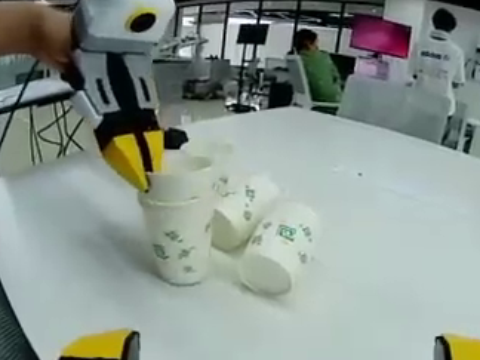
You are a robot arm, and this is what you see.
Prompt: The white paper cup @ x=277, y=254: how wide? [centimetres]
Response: Looks like 5.4 cm.

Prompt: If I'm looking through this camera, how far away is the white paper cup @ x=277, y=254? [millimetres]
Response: It's about 265 mm away.

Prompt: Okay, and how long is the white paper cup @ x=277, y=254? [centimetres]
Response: 9.5 cm.

